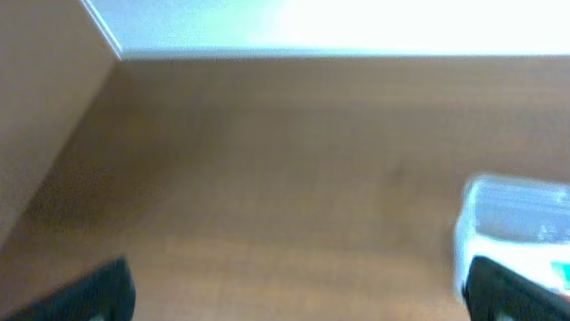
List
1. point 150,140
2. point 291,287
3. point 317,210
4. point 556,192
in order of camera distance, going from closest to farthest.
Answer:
1. point 556,192
2. point 291,287
3. point 317,210
4. point 150,140

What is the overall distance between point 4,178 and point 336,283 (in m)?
0.546

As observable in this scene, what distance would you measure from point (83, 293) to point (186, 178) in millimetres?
521

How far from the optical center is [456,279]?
1.410ft

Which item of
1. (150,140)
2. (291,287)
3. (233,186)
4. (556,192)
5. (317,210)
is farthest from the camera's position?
(150,140)

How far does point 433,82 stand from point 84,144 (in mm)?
661

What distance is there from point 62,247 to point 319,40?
1.884 ft

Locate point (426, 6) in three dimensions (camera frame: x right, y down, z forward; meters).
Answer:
(0.250, -0.271, 0.586)

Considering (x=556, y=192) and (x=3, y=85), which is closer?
(x=556, y=192)

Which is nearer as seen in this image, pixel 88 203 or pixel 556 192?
pixel 556 192

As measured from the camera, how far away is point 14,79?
1.906ft

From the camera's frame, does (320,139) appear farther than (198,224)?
Yes

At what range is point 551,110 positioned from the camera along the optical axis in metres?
0.544

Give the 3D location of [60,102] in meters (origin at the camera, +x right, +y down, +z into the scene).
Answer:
(-0.422, -0.110, 0.665)

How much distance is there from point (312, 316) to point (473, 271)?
384mm

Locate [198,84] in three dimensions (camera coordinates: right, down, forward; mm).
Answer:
(-175, -155, 710)

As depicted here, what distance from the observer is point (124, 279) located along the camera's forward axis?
0.311 feet

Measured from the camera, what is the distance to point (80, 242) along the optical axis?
550 mm

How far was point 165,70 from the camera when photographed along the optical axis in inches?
29.56

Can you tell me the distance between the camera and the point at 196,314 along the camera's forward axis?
461 millimetres

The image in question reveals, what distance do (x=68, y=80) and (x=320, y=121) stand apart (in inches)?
19.45

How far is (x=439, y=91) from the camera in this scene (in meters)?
0.601

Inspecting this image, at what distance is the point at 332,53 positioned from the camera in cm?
70.0
